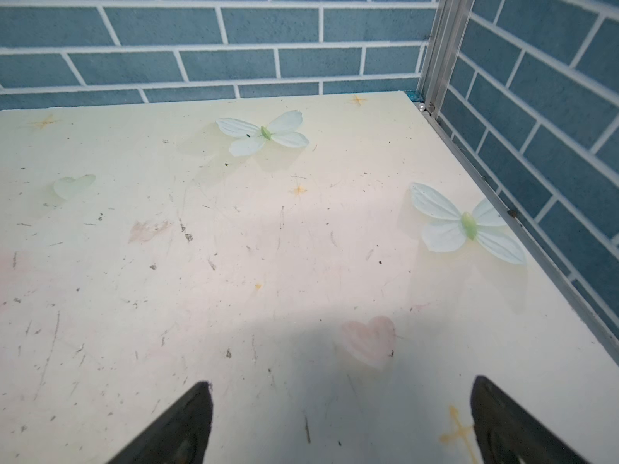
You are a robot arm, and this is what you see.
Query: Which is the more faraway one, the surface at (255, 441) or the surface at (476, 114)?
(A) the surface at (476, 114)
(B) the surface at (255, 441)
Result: (A)
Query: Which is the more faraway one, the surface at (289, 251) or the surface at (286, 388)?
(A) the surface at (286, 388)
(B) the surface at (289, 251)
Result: (B)
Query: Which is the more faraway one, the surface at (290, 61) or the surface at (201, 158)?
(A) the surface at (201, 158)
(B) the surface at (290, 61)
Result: (B)
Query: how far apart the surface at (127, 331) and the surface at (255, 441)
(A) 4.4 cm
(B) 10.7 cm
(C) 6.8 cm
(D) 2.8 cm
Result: (B)
